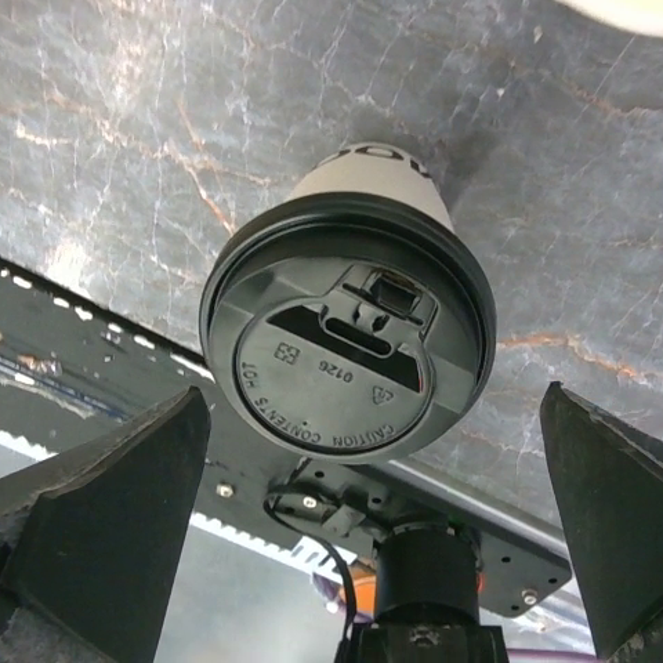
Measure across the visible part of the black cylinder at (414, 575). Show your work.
Physical size ≈ 5.9 cm
Endpoints: (377, 575), (477, 575)
Size in the image = 477 − 377 = 100 px
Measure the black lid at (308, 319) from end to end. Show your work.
Physical size ≈ 8.4 cm
Endpoints: (204, 300), (493, 353)
Size in the image = √((493 − 204)² + (353 − 300)²) = 294 px
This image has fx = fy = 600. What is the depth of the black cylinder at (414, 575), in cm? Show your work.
Depth = focal length × physical size ÷ size in the image = 600 × 5.9 ÷ 100 = 35.4 cm
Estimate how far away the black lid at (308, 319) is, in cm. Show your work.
Depth = focal length × physical size ÷ size in the image = 600 × 8.4 ÷ 294 = 17.1 cm
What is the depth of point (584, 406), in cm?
12.5
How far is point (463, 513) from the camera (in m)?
0.38
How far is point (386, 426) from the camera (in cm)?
18.5
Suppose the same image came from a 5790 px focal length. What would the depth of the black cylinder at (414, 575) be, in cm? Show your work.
Depth = focal length × physical size ÷ size in the image = 5790 × 5.9 ÷ 100 = 341.6 cm
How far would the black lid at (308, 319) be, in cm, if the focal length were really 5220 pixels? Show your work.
Depth = focal length × physical size ÷ size in the image = 5220 × 8.4 ÷ 294 = 149.1 cm
